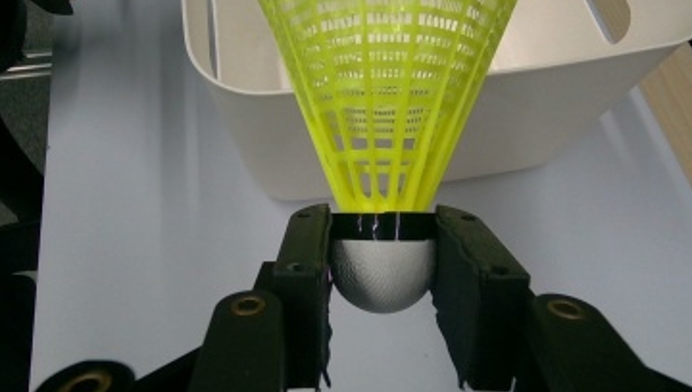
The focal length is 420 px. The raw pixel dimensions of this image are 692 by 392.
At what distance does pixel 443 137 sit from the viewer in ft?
0.277

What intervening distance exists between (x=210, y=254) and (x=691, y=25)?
314 mm

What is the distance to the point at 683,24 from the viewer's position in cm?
22.3

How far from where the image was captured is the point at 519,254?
12.26 inches

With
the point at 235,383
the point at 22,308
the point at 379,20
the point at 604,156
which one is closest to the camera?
the point at 235,383

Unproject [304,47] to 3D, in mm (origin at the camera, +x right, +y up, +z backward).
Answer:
(-8, 27, -77)

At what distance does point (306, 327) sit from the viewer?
72 mm

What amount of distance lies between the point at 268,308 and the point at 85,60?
0.391m

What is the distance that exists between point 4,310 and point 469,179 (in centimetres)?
43.8

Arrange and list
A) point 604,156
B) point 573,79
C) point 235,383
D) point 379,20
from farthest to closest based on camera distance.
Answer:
point 604,156 > point 573,79 > point 379,20 > point 235,383

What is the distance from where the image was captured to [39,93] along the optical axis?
1.096m

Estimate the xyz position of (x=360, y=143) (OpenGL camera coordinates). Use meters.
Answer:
(0.003, 0.011, -0.085)

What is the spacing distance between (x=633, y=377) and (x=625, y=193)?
34.0cm

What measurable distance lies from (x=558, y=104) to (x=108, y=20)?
0.381 meters

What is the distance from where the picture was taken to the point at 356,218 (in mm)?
90

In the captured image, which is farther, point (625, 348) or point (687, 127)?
point (687, 127)

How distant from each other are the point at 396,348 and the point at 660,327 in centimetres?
18.9

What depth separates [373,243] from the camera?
3.54 inches

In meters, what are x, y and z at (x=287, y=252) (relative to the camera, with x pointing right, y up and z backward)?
(-0.011, -0.011, -0.080)

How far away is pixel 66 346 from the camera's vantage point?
0.898 ft

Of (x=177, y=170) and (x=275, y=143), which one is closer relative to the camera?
(x=275, y=143)

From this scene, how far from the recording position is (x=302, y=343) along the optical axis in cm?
7.3

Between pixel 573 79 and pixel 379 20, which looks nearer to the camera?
pixel 379 20
